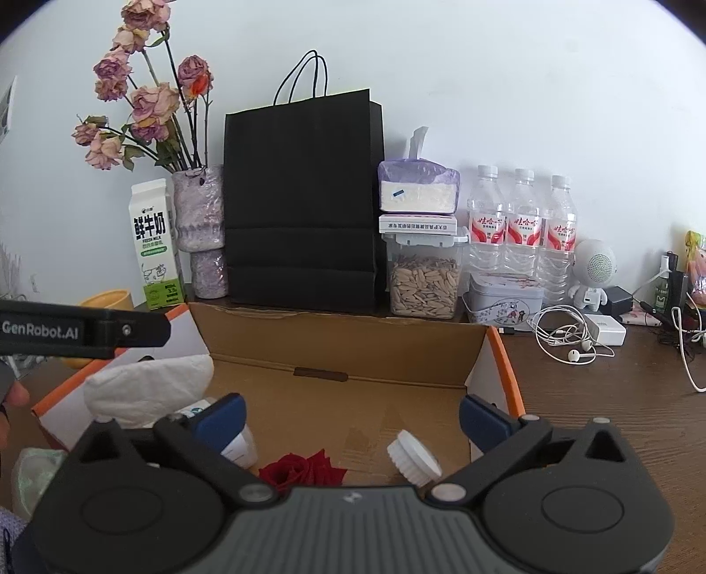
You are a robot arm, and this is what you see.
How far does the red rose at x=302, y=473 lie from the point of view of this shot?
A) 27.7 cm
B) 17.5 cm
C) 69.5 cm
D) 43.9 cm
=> B
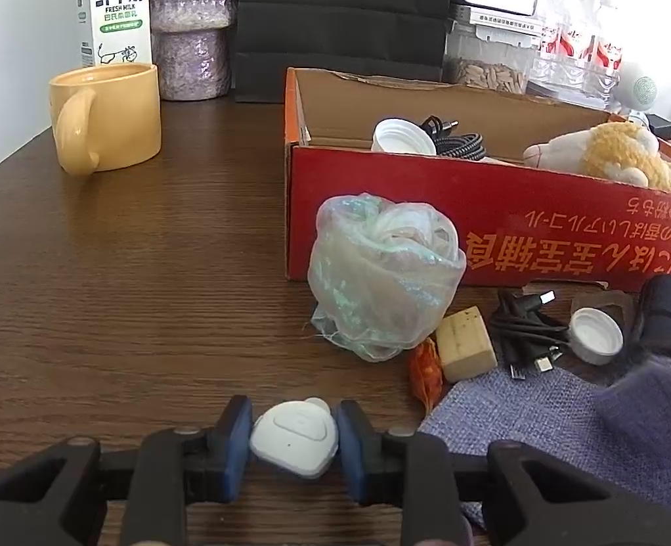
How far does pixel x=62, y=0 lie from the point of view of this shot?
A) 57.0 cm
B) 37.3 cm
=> A
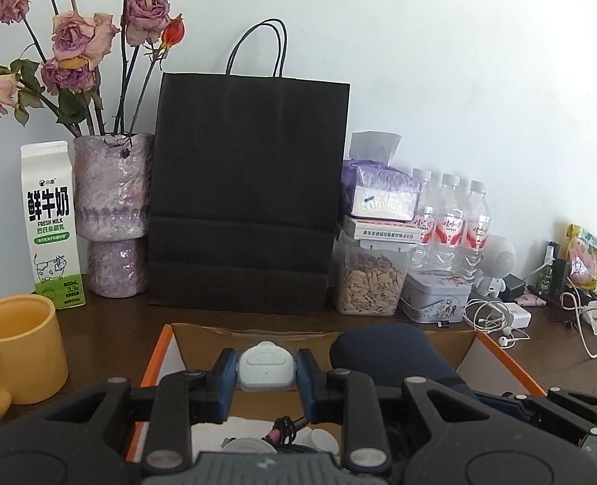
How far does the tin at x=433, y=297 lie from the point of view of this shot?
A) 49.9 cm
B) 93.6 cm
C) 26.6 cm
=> A
